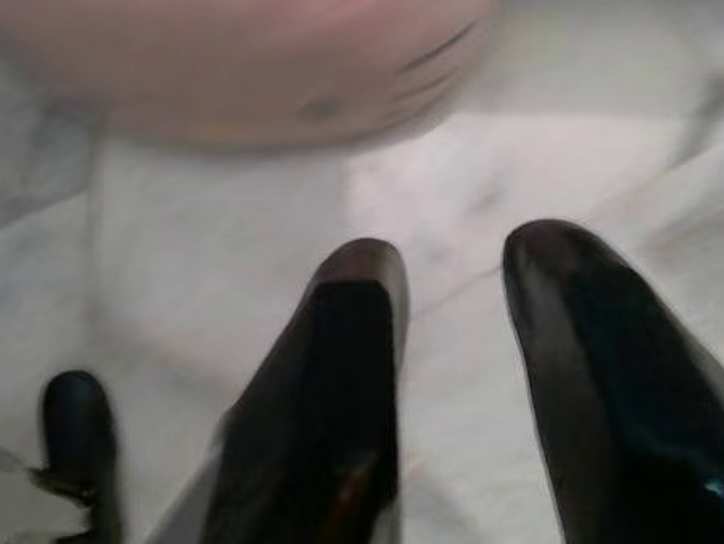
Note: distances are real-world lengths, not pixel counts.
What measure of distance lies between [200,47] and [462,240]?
13.06 inches

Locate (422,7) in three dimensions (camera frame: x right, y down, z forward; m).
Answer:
(0.043, -0.188, 0.452)

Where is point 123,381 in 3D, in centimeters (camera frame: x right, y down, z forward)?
(-24.4, 11.1, 66.9)

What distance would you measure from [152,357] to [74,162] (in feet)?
0.711

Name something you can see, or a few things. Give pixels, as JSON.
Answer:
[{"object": "black cable", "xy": [80, 458]}]

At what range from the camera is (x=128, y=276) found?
2.169 ft

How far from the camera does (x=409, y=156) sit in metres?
0.646

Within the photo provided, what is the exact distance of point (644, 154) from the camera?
63.9 centimetres

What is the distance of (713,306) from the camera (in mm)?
637

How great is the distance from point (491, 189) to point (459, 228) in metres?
0.050

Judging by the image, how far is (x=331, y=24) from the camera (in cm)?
41.6

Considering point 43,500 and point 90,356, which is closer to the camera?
point 43,500

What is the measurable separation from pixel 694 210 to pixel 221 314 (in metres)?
0.479

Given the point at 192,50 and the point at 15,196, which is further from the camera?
the point at 15,196

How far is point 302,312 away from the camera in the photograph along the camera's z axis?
7.5cm

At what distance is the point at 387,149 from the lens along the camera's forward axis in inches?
25.44

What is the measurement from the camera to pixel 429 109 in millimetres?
644

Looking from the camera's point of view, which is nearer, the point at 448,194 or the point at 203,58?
the point at 203,58
